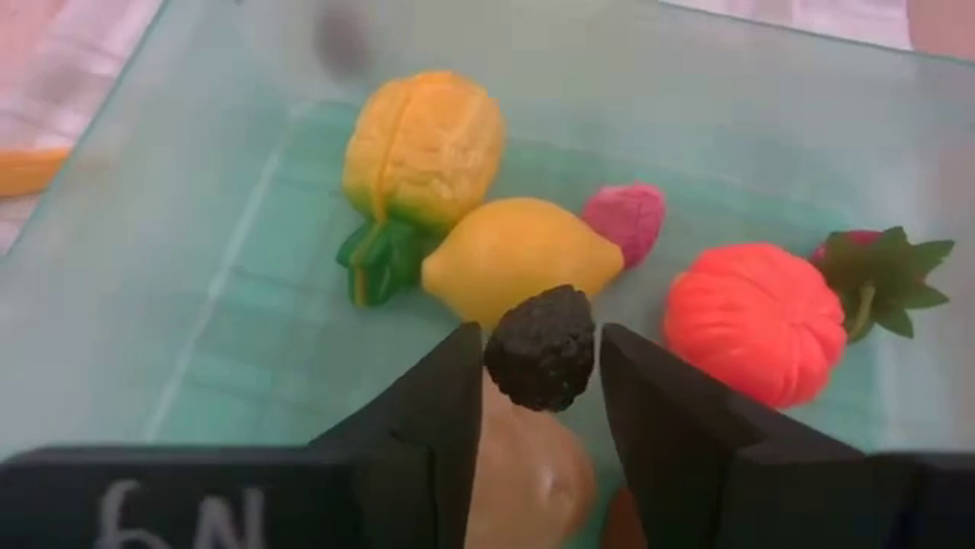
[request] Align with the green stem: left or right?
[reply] right
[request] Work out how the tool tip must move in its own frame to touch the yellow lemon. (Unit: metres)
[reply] 0.000 m left, 0.008 m up, 0.041 m forward
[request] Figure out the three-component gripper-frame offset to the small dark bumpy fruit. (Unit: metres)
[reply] 0.001 m right, 0.004 m up, 0.005 m back
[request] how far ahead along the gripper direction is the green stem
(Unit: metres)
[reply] 0.042 m
